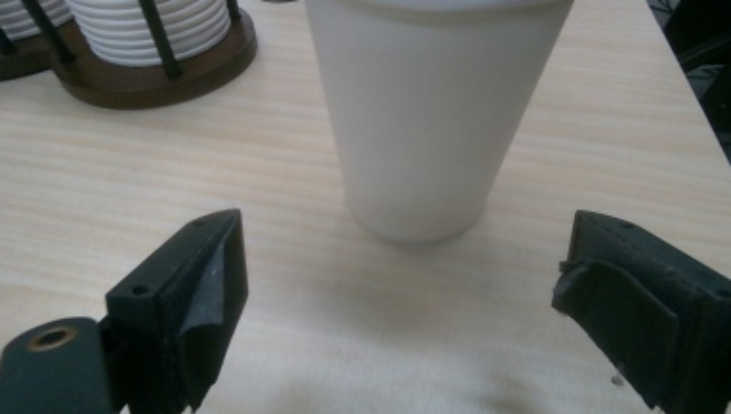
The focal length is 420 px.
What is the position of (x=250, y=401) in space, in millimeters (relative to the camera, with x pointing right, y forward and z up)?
(-32, 116, -54)

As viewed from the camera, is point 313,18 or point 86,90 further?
point 86,90

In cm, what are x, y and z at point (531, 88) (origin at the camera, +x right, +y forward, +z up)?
(4.4, 10.8, 3.1)

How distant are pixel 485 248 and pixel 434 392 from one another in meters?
0.052

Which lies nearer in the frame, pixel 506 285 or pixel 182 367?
pixel 182 367

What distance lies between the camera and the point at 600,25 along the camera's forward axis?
0.234 m

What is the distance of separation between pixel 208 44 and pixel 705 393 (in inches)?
9.32

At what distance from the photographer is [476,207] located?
142mm

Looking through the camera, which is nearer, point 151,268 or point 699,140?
point 151,268

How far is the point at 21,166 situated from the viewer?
18.1 cm

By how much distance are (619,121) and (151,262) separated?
19.1 centimetres

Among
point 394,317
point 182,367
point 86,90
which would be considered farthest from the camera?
point 86,90

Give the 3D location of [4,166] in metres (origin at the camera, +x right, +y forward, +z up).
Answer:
(-0.159, 0.181, 0.018)

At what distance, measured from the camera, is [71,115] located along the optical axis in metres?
0.204

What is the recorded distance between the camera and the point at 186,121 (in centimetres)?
19.6

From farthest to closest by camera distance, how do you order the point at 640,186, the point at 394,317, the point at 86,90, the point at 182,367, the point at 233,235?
1. the point at 86,90
2. the point at 640,186
3. the point at 394,317
4. the point at 233,235
5. the point at 182,367

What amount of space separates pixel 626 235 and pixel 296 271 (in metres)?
0.098

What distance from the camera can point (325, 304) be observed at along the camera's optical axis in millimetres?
133

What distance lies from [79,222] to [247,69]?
0.114m

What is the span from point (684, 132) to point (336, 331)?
0.550ft

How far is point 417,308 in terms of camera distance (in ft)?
0.430

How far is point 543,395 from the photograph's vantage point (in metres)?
0.114

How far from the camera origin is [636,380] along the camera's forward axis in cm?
7.3
